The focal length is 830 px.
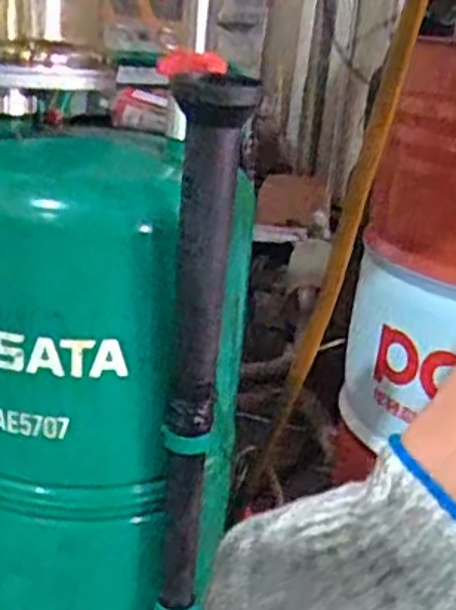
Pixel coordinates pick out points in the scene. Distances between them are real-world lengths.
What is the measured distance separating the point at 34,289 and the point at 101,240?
80mm

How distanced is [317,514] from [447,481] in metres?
0.046

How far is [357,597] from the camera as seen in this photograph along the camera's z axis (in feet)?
0.814

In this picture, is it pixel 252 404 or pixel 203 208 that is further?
pixel 252 404

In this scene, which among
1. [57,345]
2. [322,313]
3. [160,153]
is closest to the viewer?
[57,345]

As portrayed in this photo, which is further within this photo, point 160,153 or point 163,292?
point 160,153

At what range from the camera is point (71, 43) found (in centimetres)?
85.7

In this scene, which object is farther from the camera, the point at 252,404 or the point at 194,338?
the point at 252,404

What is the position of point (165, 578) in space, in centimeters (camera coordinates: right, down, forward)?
(-6.8, 29.4, 90.3)

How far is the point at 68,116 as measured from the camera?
1.004 metres

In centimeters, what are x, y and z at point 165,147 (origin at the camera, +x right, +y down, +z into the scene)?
(-7.0, -17.6, 91.9)

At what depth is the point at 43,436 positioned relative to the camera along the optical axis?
32.97 inches

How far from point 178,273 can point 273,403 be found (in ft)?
3.961

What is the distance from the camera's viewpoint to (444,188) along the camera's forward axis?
3.765ft

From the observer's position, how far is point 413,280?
3.792ft

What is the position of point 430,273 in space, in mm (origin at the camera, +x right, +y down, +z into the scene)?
(272, -43, 1132)

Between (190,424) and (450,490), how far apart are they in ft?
1.936

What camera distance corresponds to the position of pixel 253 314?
225.0 centimetres

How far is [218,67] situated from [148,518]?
47.7cm

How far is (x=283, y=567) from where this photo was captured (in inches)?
10.51

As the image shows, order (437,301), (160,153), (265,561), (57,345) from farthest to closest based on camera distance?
(437,301), (160,153), (57,345), (265,561)

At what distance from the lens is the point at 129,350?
0.817 m

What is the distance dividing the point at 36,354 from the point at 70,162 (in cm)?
19.0
